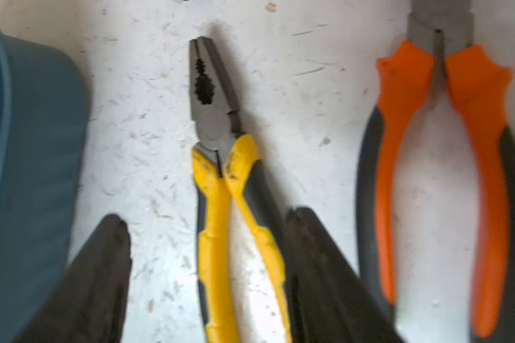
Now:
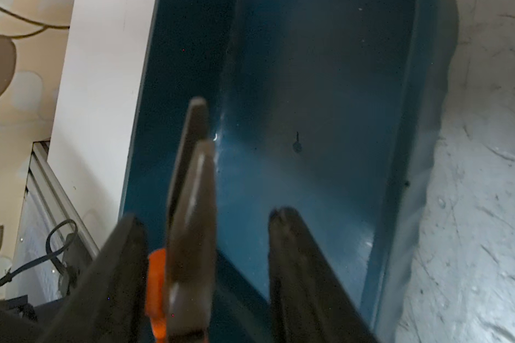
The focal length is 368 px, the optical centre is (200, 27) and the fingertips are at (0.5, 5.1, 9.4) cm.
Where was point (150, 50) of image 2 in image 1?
out of view
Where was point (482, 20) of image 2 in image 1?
[102, 103]
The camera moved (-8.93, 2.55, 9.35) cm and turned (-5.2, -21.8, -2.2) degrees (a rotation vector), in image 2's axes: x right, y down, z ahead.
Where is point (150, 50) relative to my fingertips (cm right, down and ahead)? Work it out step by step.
Match in image 1: out of view, so can't triangulate
Depth ≈ 24.8 cm
Right of the camera = (x - centre x) · depth / focal length = (150 - 200) · 24.8 / 368 = -3.4 cm
Down from the camera = (y - centre y) · depth / focal length = (50 - 27) · 24.8 / 368 = 1.6 cm
Offset = (right, down, depth) - fingertips = (-3.4, 1.6, 24.8) - (0.5, 5.1, 9.4) = (-3.9, -3.5, 15.4) cm
If I closed now, would that point be between the fingertips? no
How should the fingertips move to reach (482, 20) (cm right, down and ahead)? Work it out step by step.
Match in image 1: (102, 103)
Lens distortion: small
With the camera's turn undone = (102, 103) rotated by (5.2, 21.8, 2.2) degrees = (243, 66)
Shift in x = 243 - 482 = -239 px
Pixels from centre = 243 - 200 = 43 px
Depth = (focal length · move right - pixels from centre · move ahead) / shift = (368 · (-8.93) - 43 · 9.35) / (-239) = (-3286.24 - 402.05) / (-239) = -3688.29 / (-239) = 15.4 cm
Right of the camera = (x - centre x) · depth / focal length = (482 - 200) · 15.4 / 368 = 11.8 cm
Down from the camera = (y - centre y) · depth / focal length = (20 - 27) · 15.4 / 368 = -0.3 cm
Offset = (right, down, depth) - fingertips = (11.8, -0.3, 15.4) - (0.5, 5.1, 9.4) = (11.3, -5.4, 6.0) cm
If I closed now, would that point be between the fingertips? no
